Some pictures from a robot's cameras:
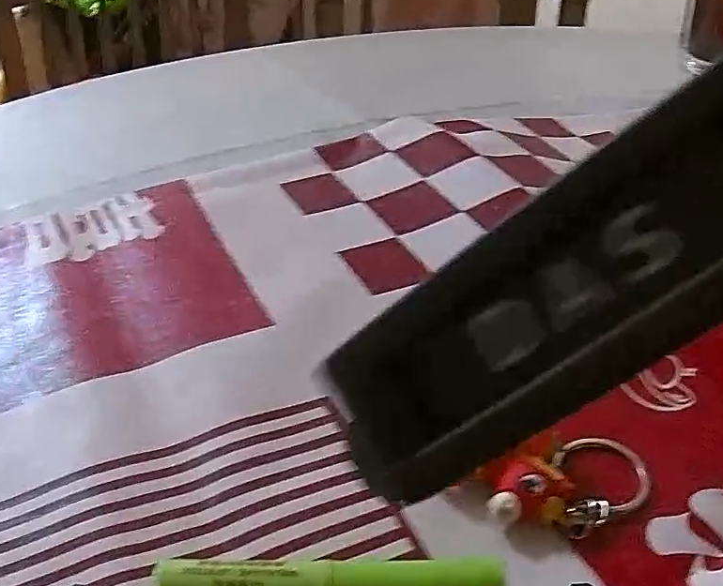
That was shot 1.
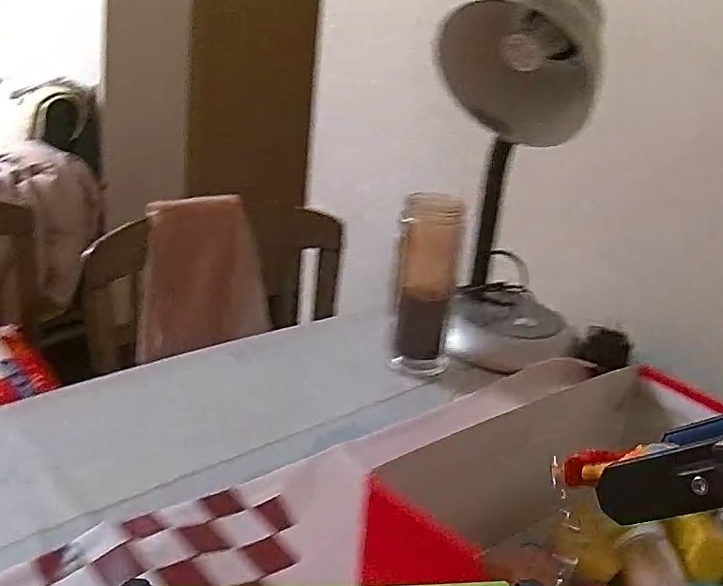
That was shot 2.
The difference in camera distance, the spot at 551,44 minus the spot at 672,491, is 38.2cm.
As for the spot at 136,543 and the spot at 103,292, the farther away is the spot at 103,292.
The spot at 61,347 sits 196.4cm from the camera.
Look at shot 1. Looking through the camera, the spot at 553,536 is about 17.5cm away.
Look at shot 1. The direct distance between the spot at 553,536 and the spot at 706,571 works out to 4.4cm.
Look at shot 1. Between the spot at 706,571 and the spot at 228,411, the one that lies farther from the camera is the spot at 228,411.
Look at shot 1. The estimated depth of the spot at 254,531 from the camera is 17.4cm.
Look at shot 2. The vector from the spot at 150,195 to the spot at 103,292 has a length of 128.0cm.
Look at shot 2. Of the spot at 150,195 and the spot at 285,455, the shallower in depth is the spot at 285,455.
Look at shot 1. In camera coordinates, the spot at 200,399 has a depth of 21.3cm.
